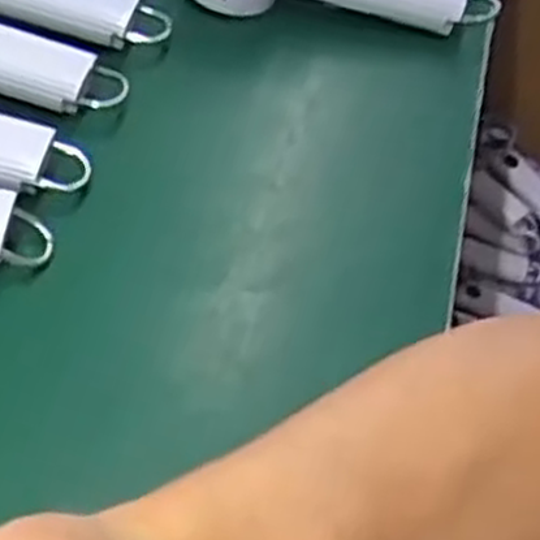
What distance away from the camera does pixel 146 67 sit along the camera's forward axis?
62.0 centimetres

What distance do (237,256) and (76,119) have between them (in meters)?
0.133

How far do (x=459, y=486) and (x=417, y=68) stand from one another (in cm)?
35.6

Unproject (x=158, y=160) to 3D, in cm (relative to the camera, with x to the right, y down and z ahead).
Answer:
(-6.1, -5.9, 55.3)

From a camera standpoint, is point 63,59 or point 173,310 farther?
point 63,59

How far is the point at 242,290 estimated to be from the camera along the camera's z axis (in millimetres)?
508

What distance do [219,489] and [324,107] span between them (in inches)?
13.32

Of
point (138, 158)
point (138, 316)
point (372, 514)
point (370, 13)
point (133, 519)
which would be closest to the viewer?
point (133, 519)

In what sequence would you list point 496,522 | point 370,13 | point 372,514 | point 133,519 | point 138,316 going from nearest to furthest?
1. point 133,519
2. point 372,514
3. point 496,522
4. point 138,316
5. point 370,13

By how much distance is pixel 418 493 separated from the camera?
343mm

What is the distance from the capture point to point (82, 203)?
53.6 cm

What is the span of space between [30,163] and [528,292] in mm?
1058

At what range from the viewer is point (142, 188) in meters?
0.544

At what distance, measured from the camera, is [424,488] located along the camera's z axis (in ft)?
1.129

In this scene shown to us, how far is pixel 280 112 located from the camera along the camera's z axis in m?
0.601

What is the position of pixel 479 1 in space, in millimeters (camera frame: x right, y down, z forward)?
(133, -171, 672)

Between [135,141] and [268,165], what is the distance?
2.93 inches

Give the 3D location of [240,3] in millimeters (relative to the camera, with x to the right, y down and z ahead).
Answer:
(-20, -172, 664)

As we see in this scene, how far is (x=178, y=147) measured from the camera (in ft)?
1.837

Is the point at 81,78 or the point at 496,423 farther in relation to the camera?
the point at 81,78

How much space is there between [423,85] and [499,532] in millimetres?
341

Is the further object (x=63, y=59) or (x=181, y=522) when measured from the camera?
(x=63, y=59)

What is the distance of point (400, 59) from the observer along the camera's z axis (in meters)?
0.652
